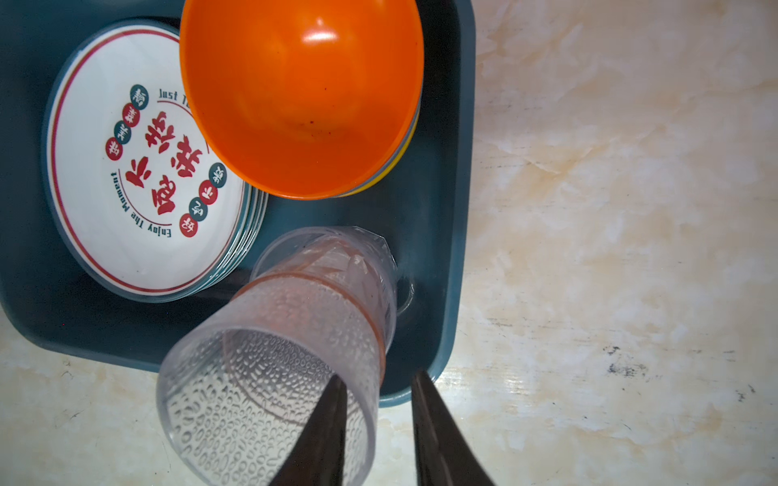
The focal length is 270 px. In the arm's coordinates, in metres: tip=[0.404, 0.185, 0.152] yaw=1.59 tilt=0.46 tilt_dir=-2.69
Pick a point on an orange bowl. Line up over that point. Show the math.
Orange bowl: pixel (304, 75)
Where the gripper would land: (375, 386)
Error right in the picture ≈ -0.051 m
Error up in the picture ≈ 0.126 m
Picture right, in the arm's axes = (cos(yaw), sin(yaw)) = (cos(1.59), sin(1.59)) = (-0.019, 1.000)
Picture up, in the arm's axes = (-sin(yaw), cos(yaw)) = (-1.000, -0.019)
Move = error right × picture right + error up × picture up = -0.051 × (-0.019, 1.000) + 0.126 × (-1.000, -0.019) = (-0.125, -0.053) m
Goal = tip + move = (0.404, 0.185) + (-0.125, -0.053) = (0.279, 0.132) m
Length of the move = √((-0.125)² + (-0.053)²) = 0.136 m
Lined up to begin with (within 0.02 m)? 0.136 ≥ 0.02, so no
